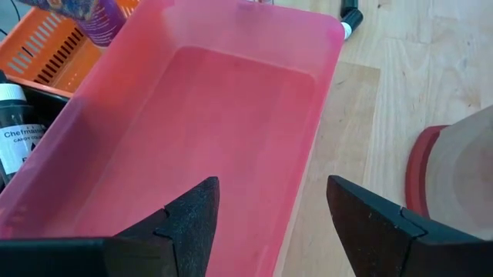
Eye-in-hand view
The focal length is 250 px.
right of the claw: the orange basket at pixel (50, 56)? No.
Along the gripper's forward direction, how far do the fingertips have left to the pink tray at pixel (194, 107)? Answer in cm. 15.7 cm.
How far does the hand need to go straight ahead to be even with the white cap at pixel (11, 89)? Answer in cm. 10.9 cm.
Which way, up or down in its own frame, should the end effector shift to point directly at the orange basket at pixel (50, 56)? Up.
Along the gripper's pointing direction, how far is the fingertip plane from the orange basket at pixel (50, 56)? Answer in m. 0.186 m.
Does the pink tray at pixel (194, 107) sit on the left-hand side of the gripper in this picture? Yes.
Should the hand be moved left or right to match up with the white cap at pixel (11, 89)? Left.
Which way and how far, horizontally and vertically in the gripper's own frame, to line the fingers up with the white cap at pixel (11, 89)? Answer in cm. 20.7 cm left, 2.6 cm up.
